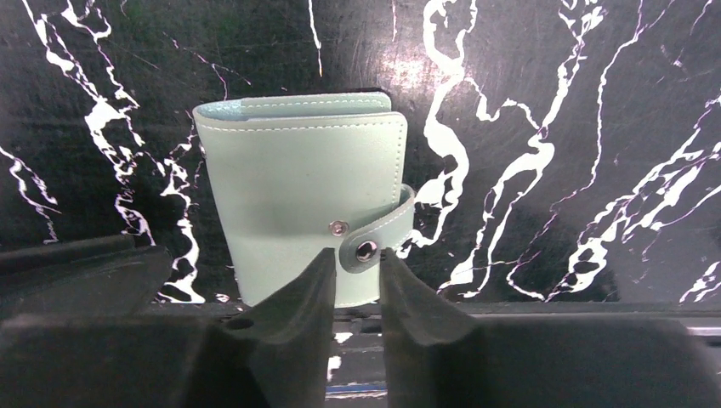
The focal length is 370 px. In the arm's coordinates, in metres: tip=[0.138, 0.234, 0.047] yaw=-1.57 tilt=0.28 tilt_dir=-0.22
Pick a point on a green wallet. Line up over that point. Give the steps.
Green wallet: pixel (306, 152)
Where the gripper would land: (355, 239)
Offset right in the image ~ -0.018 m
Offset up in the image ~ 0.038 m
Image right, in the arm's axes = (cos(yaw), sin(yaw)) = (cos(-1.57), sin(-1.57)) = (0.001, -1.000)
Image up, in the arm's axes = (-sin(yaw), cos(yaw)) = (1.000, 0.001)
Move = offset right * image right + offset up * image up = -0.018 * (0.001, -1.000) + 0.038 * (1.000, 0.001) = (0.038, 0.018) m
New position = tip + move = (0.138, 0.234) + (0.038, 0.018) = (0.176, 0.252) m
Length of the move = sqrt(0.038**2 + 0.018**2) = 0.042 m
Already lined up (within 0.02 m)? 0.042 >= 0.02, so no
